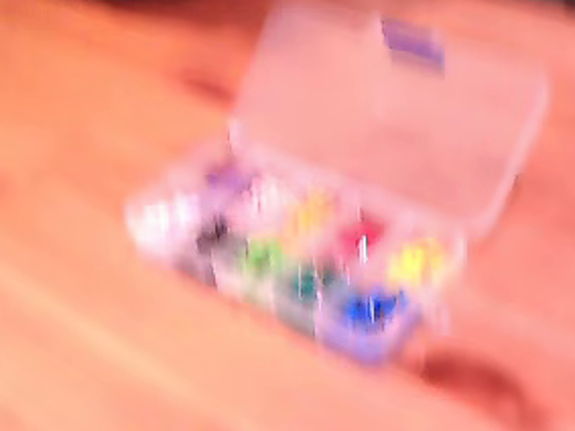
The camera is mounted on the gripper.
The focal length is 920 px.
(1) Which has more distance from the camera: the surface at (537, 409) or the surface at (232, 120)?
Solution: the surface at (232, 120)
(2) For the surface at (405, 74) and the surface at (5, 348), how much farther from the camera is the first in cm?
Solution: ~5 cm
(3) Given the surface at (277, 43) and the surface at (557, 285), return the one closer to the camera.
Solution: the surface at (557, 285)
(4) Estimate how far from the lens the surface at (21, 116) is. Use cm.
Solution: ~47 cm
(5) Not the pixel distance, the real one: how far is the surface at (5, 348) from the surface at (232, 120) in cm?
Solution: ~15 cm
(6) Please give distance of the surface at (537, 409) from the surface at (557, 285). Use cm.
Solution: ~6 cm
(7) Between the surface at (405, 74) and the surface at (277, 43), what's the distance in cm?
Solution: ~6 cm
